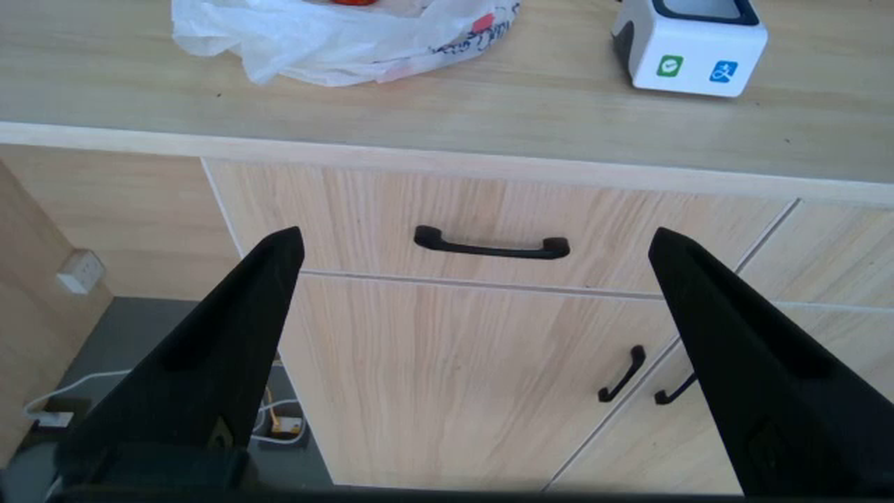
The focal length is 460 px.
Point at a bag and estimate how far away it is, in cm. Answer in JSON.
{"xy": [330, 44], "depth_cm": 31.4}
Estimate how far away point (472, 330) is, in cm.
51.6
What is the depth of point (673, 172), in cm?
34.2
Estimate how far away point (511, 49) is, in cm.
44.8
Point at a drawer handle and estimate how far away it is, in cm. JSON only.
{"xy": [426, 238], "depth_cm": 39.1}
